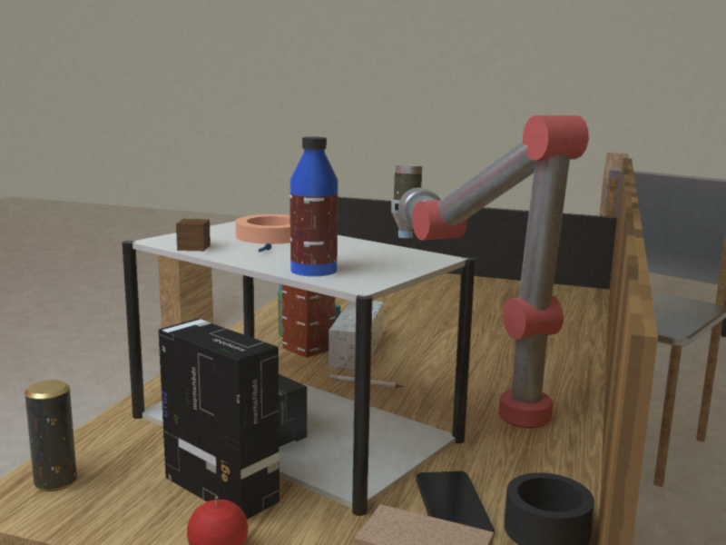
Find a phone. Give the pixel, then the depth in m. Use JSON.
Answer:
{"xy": [453, 499], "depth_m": 0.977}

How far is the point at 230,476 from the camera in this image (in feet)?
3.05

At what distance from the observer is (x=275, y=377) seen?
92.9cm

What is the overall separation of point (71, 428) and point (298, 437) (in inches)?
12.15

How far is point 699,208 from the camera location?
7.921 ft

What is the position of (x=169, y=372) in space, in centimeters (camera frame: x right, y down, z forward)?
(-24.4, 12.6, 97.6)

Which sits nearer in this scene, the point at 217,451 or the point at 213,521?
the point at 213,521

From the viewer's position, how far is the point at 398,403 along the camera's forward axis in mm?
1271

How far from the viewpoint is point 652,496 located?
219.9cm

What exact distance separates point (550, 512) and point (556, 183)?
18.05 inches

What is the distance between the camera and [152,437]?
113.9 centimetres

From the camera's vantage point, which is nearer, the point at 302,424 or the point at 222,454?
the point at 222,454

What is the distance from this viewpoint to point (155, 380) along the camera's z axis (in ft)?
4.41

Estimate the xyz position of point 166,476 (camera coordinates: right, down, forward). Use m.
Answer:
(-0.260, 0.269, 1.025)

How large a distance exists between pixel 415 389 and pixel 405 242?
0.82 metres

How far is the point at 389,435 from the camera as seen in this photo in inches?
44.95

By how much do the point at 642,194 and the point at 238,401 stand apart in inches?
77.97

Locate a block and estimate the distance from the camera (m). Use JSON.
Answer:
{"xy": [193, 234], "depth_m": 1.082}

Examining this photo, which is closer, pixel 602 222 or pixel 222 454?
pixel 222 454
